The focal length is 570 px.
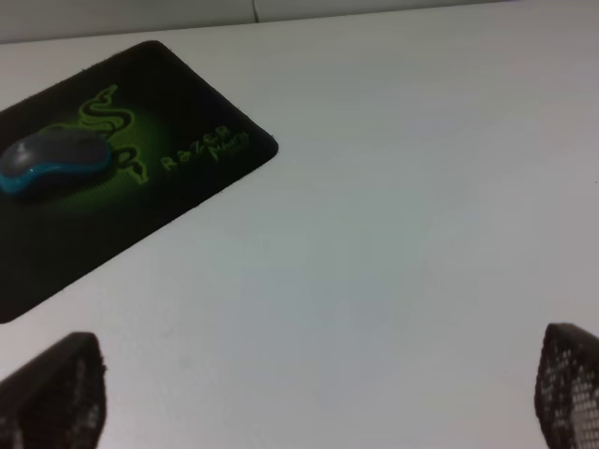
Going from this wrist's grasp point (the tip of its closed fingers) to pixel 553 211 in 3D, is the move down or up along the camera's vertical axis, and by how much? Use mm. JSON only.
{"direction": "up", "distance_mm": 41}

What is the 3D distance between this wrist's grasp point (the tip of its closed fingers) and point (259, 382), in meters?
0.27

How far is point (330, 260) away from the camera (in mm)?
438

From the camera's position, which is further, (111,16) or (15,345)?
(111,16)

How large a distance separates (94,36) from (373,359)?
51.3cm

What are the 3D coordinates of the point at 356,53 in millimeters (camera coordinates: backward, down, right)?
(-604, -181, 58)

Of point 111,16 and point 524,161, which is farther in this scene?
point 111,16

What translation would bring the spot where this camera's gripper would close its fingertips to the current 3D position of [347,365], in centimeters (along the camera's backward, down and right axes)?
(-25.8, 6.3, 2.8)

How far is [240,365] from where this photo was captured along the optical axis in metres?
0.38

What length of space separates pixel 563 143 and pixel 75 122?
1.506ft

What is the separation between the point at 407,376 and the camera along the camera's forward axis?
14.59 inches

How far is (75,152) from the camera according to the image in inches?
19.68

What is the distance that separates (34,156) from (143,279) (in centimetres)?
15.2

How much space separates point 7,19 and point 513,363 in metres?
0.64

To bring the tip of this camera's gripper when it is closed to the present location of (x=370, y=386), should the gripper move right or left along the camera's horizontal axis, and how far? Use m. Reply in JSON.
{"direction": "right", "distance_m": 0.041}

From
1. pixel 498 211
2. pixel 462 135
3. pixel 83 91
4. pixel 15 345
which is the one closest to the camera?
pixel 15 345

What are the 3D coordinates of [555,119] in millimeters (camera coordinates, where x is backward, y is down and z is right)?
(-525, -97, 231)

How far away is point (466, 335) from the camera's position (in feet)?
1.28

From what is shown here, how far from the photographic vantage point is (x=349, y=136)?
52.8 centimetres

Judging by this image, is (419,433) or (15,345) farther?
(15,345)

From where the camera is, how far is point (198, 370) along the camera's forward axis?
1.254ft

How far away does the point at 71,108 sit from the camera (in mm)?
581

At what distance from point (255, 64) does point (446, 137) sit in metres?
0.22

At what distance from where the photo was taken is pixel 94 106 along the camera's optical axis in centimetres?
58.2

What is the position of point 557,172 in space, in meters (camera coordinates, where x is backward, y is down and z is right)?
(-0.485, -0.044, 0.215)

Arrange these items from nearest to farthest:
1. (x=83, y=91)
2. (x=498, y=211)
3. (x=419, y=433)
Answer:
(x=419, y=433), (x=498, y=211), (x=83, y=91)

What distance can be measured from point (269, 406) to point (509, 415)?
14.8 cm
